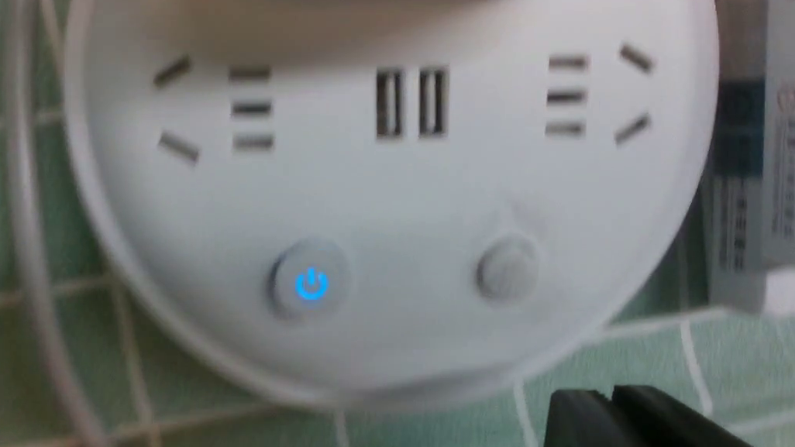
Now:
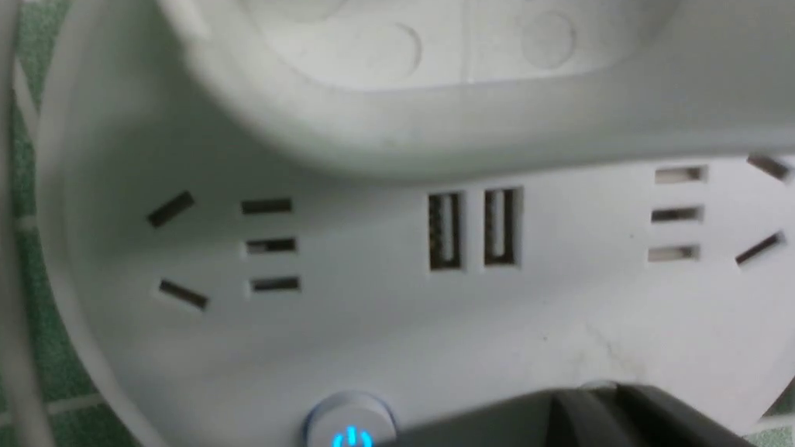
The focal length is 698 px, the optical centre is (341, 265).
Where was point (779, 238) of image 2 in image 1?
[646, 121]
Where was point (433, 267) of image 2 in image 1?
[379, 134]
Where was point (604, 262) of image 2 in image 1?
[512, 134]
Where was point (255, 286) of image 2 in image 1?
[237, 141]
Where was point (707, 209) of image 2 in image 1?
[589, 93]
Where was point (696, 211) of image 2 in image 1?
[582, 95]
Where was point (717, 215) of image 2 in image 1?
[598, 99]
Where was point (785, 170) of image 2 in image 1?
[648, 63]
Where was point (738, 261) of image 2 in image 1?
[616, 139]
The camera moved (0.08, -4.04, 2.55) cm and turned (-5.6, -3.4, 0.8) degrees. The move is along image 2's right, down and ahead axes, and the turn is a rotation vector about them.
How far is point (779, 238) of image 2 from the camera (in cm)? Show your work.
Same point in image 1: (646, 121)
Lens distortion: small
Without the rotation = (646, 121) rotated by (5.6, 3.4, -0.8) degrees = (703, 38)
Shift in y = 38 - 238 = -200 px
Pixels from centre = 38 - 265 = -227 px
Depth = (focal length * move down - pixels from centre * move ahead) / shift = (698 * (-4.04) - (-227) * 2.55) / (-200) = (-2819.92 - (-578.85)) / (-200) = -2241.07 / (-200) = 11.2 cm
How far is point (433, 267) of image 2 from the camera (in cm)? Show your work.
Same point in image 1: (379, 134)
Lens distortion: small
Without the rotation = (379, 134) rotated by (5.6, 3.4, -0.8) degrees = (420, 60)
Shift in y = 60 - 267 = -207 px
Pixels from centre = 60 - 265 = -205 px
Depth = (focal length * move down - pixels from centre * move ahead) / shift = (698 * (-4.04) - (-205) * 2.55) / (-207) = (-2819.92 - (-522.75)) / (-207) = -2297.17 / (-207) = 11.1 cm
